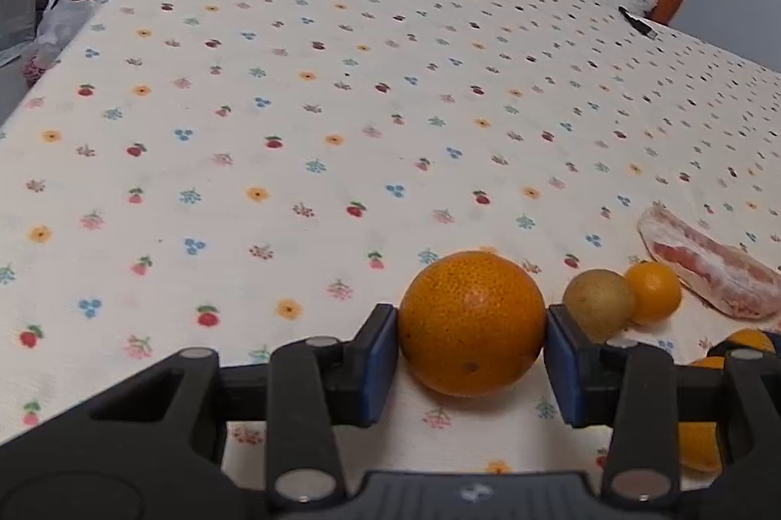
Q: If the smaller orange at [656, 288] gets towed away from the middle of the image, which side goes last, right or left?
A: Left.
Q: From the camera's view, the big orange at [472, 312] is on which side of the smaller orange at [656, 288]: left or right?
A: Left.
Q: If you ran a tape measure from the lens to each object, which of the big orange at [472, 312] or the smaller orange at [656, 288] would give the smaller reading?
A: The big orange.
